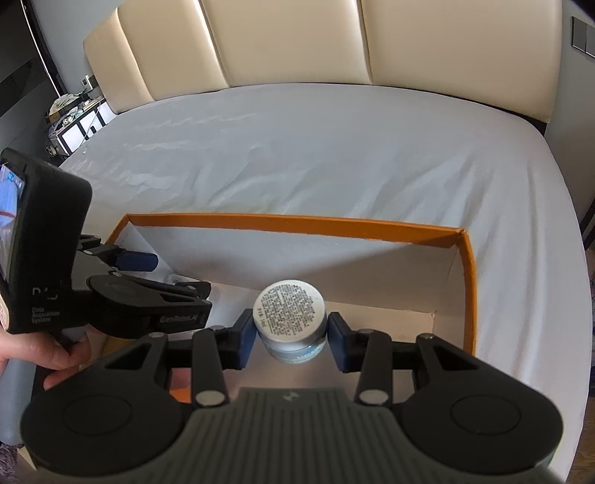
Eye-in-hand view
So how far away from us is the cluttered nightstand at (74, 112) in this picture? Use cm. 107.5 centimeters.
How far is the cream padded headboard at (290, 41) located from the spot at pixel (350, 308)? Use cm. 65.9 centimeters.
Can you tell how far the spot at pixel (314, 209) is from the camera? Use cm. 33.3 centimeters.
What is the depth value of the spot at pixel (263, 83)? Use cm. 70.0 centimeters.
